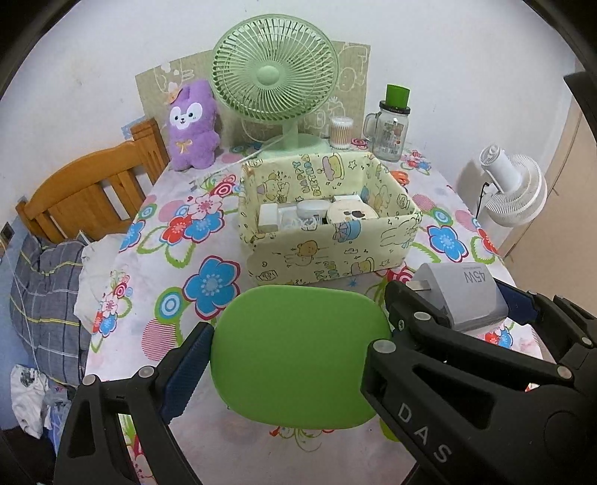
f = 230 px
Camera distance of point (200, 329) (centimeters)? 9.8 centimeters
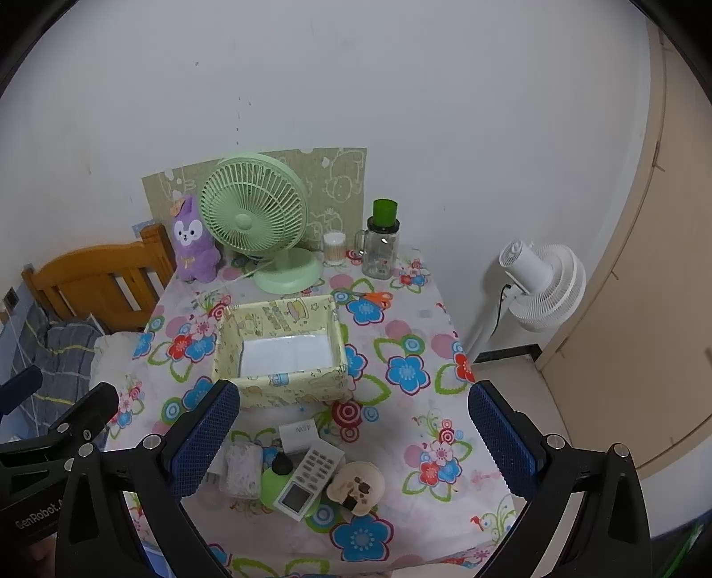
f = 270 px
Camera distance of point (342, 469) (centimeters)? 32.8 centimeters
